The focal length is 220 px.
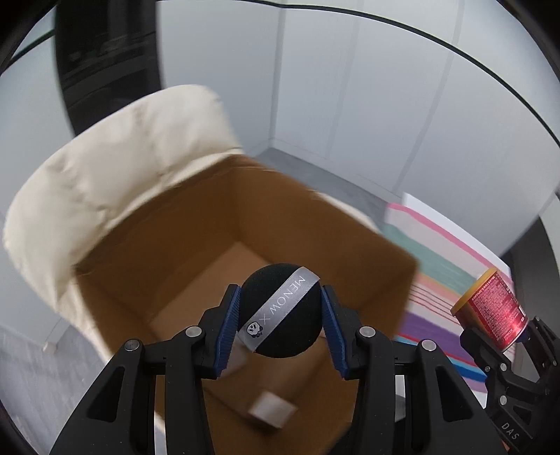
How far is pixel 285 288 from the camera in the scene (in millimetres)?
115

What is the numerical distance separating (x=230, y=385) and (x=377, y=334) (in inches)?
12.35

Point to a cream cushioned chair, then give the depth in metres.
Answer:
[105, 168], 0.262 metres

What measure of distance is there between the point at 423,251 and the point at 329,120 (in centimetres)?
96.8

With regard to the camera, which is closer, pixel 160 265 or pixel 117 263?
pixel 117 263

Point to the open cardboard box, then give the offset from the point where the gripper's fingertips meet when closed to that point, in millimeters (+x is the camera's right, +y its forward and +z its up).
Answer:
[132, 245], offset (-187, 101, 24)

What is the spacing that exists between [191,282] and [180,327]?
0.093m

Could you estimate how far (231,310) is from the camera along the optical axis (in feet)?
0.312

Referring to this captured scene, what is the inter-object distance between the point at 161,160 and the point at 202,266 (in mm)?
225

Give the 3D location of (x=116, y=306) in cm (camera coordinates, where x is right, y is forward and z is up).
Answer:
(-22.7, 22.8, -9.8)

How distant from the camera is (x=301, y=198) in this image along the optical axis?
275 millimetres

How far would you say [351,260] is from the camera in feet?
0.952

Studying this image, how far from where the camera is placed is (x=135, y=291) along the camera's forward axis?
26.9 cm

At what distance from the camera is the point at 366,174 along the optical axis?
119.2 centimetres

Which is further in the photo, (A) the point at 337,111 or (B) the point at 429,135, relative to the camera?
(A) the point at 337,111

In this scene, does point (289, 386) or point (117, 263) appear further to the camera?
point (289, 386)

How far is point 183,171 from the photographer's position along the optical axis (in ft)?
1.304

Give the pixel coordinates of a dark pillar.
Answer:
(105, 53)

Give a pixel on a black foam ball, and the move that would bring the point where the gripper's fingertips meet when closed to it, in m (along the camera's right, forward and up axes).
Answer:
(280,311), offset (0.001, -0.023, -0.004)

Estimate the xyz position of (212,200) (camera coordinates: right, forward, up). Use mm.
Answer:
(-103, 323, 57)

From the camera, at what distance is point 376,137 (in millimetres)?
998
